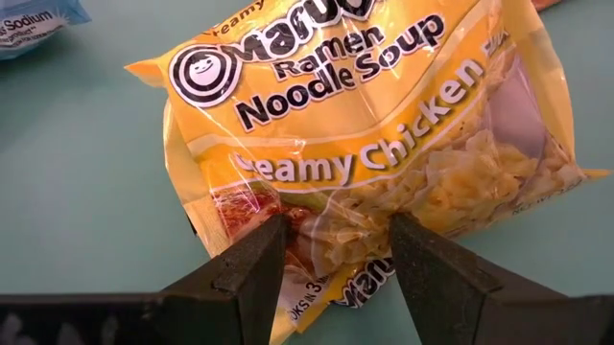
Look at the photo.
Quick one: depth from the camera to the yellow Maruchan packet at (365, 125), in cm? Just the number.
8.9
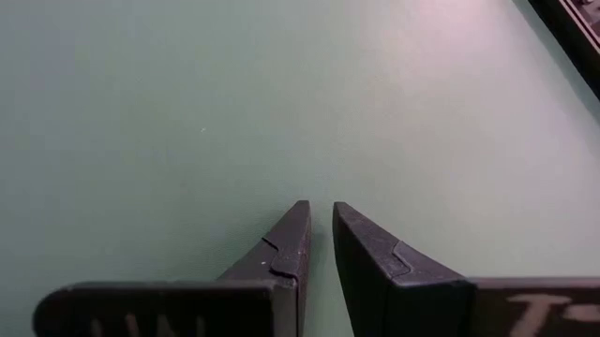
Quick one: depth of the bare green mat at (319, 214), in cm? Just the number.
11.0
